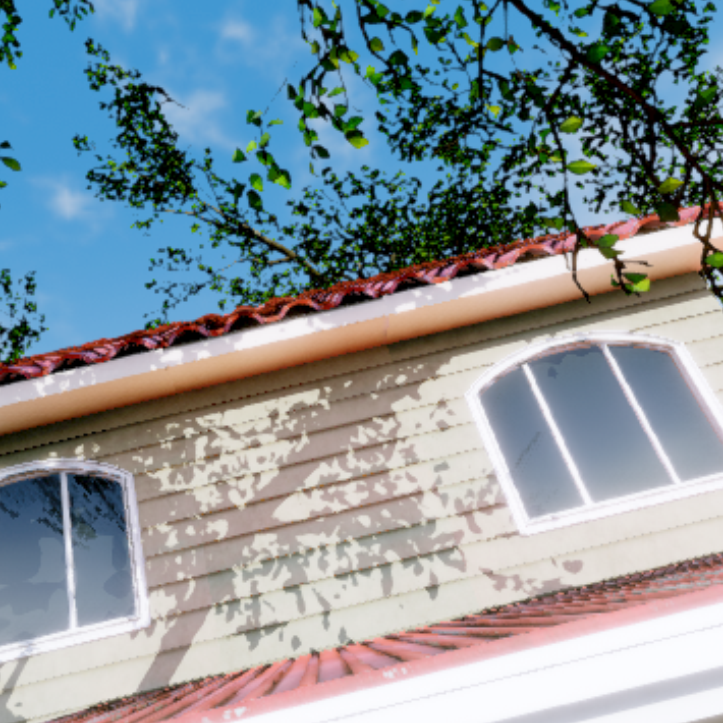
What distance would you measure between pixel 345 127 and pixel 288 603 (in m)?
3.53

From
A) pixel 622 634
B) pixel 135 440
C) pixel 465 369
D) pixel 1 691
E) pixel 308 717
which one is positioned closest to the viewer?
pixel 308 717

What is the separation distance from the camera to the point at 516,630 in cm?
212

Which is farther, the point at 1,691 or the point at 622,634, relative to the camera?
the point at 1,691

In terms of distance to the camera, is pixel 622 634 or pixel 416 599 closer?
pixel 622 634

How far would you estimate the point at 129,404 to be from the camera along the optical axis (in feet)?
19.0

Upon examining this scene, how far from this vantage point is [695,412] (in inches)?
235

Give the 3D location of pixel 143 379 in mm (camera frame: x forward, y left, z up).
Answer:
(5529, 1930, -170)

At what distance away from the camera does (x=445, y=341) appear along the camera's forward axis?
622cm

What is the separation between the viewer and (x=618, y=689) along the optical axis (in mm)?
1891

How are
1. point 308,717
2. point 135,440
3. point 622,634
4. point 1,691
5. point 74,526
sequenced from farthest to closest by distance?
1. point 135,440
2. point 74,526
3. point 1,691
4. point 622,634
5. point 308,717

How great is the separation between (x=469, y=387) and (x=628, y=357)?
147 centimetres

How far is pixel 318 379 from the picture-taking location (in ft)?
19.7

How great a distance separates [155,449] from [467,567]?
2.81m

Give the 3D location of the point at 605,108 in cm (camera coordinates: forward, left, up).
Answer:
(1361, -459, 481)

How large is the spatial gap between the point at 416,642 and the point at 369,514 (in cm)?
229

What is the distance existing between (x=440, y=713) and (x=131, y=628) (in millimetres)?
3764

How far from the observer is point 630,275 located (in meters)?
3.96

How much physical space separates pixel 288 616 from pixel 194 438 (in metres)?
1.74

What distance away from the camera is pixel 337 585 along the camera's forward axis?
16.6 feet

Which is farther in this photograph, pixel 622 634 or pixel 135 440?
pixel 135 440

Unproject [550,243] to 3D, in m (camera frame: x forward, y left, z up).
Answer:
(6.58, -1.75, 1.10)

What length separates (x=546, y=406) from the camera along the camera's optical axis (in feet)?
19.5
